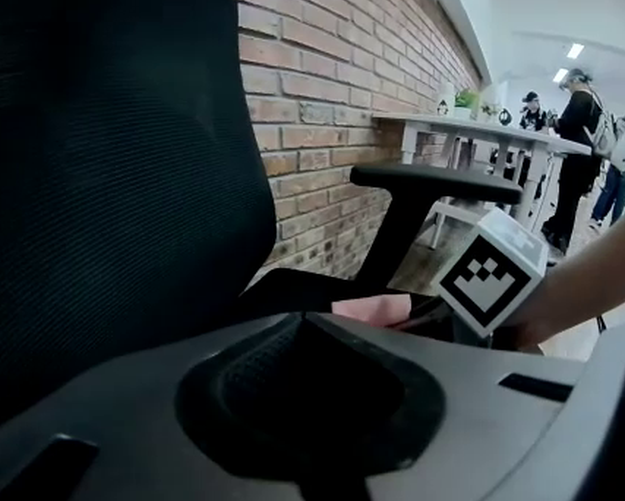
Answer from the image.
| Euclidean distance point (357, 229) to point (264, 145) (millimeters) | 539 |
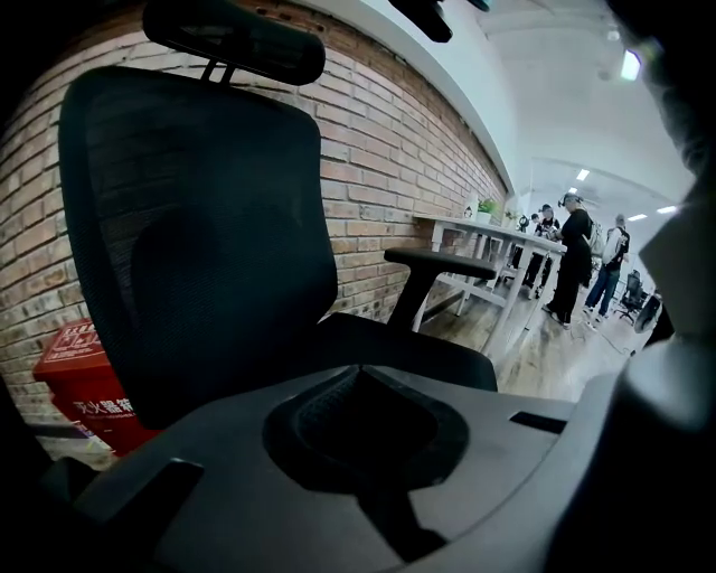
| Euclidean distance point (366, 349) to point (442, 214) (millimeters) | 937 |
